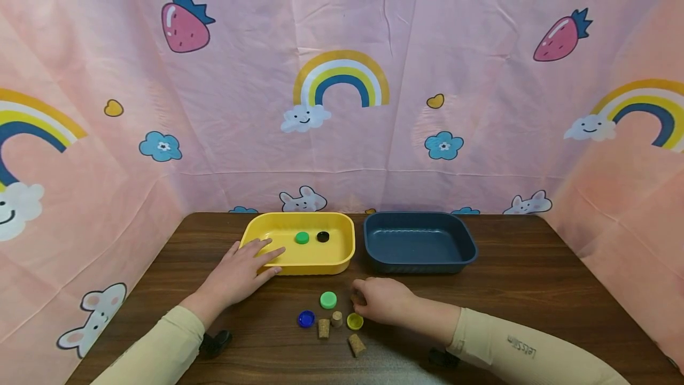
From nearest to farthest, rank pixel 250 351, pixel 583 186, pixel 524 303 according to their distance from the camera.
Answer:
pixel 250 351 → pixel 524 303 → pixel 583 186

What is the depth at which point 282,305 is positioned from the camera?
507 mm

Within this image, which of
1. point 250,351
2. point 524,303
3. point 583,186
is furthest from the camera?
point 583,186

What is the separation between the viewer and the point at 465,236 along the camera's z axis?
0.588 m

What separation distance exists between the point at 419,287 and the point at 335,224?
0.255m

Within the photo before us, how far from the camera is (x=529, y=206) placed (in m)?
0.725

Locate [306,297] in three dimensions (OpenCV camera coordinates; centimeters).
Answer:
(-9.2, 23.7, 51.8)

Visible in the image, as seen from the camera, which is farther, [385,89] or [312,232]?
[312,232]

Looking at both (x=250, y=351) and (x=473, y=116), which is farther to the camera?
(x=473, y=116)

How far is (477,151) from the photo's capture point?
58.9 centimetres

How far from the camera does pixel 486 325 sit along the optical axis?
0.349 meters

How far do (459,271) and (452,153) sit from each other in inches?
11.55

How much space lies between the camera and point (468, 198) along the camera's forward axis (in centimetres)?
69.3

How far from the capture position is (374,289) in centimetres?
43.5

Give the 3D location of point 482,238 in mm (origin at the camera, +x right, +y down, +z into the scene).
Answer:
(331, 134, 653)

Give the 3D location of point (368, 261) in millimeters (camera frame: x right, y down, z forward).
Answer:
(39, 181, 598)

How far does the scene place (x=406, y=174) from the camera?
25.13 inches

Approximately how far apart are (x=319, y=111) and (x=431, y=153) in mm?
276

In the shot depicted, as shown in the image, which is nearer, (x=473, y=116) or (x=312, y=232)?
(x=473, y=116)

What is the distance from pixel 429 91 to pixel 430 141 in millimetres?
119

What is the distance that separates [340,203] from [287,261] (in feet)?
0.722

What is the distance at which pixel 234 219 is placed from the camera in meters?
0.700

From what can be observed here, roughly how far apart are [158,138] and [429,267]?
2.176 feet
